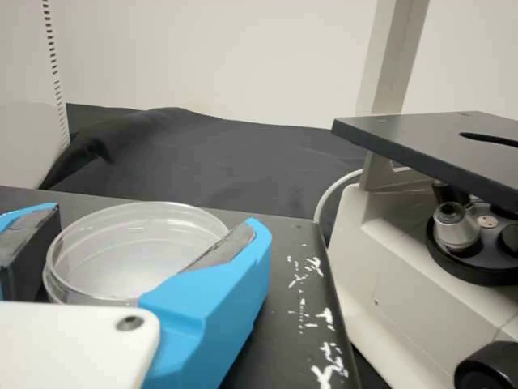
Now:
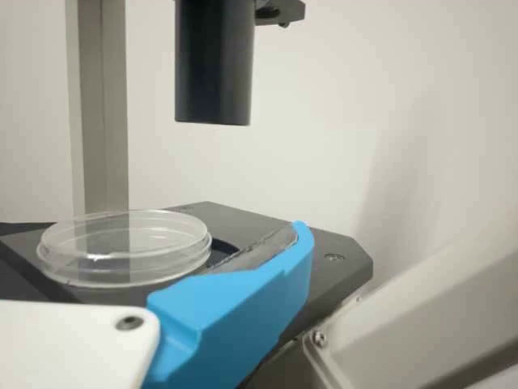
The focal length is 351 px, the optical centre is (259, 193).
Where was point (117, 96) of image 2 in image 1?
[410, 51]
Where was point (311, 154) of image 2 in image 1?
out of view
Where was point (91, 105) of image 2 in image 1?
[390, 57]
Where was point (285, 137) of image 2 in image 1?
out of view
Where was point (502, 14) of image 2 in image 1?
out of view
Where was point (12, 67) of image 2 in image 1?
[234, 26]
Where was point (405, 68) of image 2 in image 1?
out of view
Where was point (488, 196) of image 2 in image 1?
out of view
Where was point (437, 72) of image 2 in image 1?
out of view
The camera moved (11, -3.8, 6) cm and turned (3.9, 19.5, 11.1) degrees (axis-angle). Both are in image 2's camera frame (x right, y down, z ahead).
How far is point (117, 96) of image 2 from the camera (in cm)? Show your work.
Same point in image 1: (410, 51)
Lens distortion: small
Without the rotation = (410, 51) rotated by (-3.9, -19.5, -11.1) degrees = (256, 74)
Shift in x = 256 - 117 = 139 px
Pixels from centre = 256 - 259 = -3 px
Depth = (focal length * move right - pixels from centre * move ahead) / shift = (351 * 11 - (-3) * 6) / 139 = (3861 - (-18)) / 139 = 3879 / 139 = 27.9 cm
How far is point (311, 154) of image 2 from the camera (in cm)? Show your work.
Same point in image 1: out of view, so can't triangulate
Estimated depth ~ 40.4 cm
